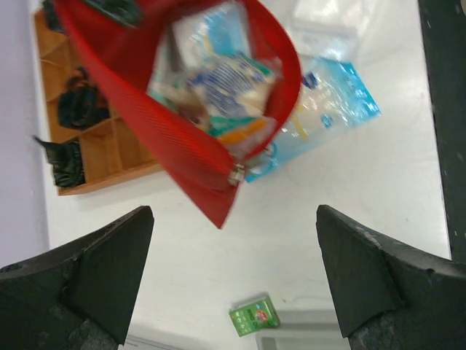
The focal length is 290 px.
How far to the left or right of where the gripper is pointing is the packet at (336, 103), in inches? My estimate is 4.4 in right.
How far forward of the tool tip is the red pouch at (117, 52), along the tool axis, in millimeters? 67 mm more.
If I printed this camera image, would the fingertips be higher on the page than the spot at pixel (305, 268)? Yes.
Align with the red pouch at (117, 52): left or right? The answer is left.
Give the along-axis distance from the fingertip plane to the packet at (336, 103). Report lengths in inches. 6.9 in in the pointing direction.
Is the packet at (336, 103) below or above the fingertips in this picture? The packet at (336, 103) appears above the fingertips in the picture.
